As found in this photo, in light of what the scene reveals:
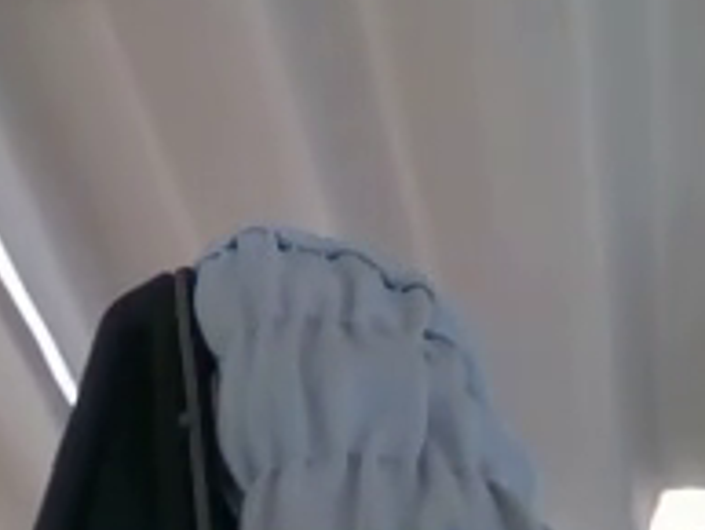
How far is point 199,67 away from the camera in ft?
2.300

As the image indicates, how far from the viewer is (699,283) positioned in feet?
3.234

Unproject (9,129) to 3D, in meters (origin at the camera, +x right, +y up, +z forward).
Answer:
(-0.198, 0.080, 0.672)

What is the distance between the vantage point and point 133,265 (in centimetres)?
77.4

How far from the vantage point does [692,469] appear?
1.141 m

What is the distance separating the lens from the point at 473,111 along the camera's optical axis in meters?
0.799

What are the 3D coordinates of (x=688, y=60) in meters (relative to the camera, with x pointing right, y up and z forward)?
(0.216, 0.134, 0.849)

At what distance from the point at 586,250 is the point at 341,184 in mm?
211

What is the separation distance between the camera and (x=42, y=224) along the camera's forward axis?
718mm

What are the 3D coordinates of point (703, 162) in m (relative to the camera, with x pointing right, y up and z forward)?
(0.242, 0.071, 0.906)

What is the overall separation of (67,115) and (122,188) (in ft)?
0.216

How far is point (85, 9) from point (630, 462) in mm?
633

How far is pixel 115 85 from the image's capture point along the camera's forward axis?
69.4cm

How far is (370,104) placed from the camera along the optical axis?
2.524ft

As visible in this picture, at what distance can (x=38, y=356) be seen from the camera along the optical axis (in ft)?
2.529
